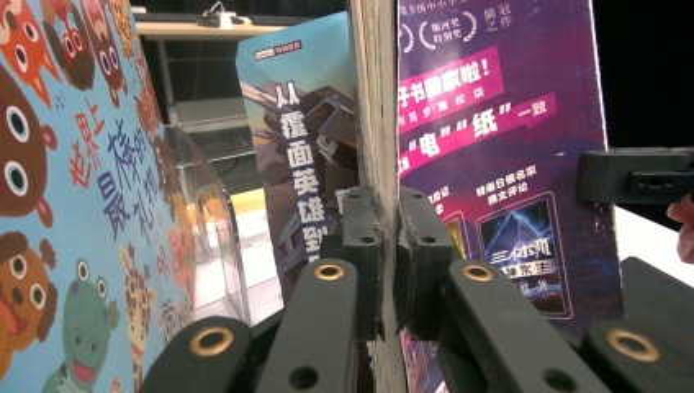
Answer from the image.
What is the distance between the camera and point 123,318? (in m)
0.140 m

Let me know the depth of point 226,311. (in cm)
28.6 cm

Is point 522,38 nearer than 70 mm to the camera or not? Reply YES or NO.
NO

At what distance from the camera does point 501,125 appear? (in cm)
17.1 cm

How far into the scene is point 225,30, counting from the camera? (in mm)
1298 mm

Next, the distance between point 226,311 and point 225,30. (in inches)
50.5 in

